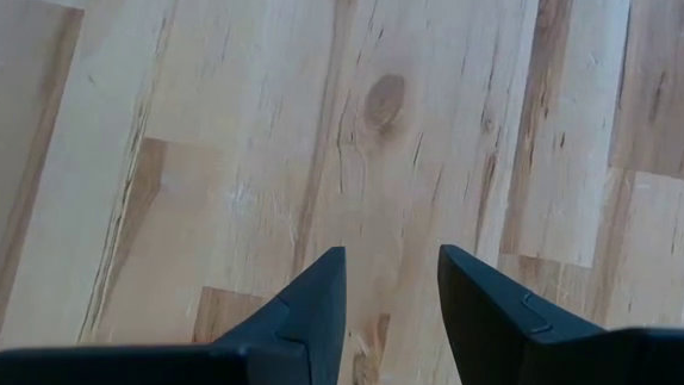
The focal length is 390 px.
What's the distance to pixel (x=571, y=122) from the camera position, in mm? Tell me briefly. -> The depth is 183 millimeters.
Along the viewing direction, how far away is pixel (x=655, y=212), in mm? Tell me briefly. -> It's roughly 177 millimeters from the lens.
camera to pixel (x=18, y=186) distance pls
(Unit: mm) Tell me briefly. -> Pixel (x=18, y=186) sits about 190 millimeters away.
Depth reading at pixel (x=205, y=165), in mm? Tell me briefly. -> Approximately 187 millimeters.
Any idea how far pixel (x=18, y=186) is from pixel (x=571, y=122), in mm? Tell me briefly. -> roughly 268 millimeters
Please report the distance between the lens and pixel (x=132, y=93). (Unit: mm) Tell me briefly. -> 192 millimeters from the camera.
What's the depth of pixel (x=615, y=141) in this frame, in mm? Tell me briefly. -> Roughly 181 millimeters from the viewpoint.
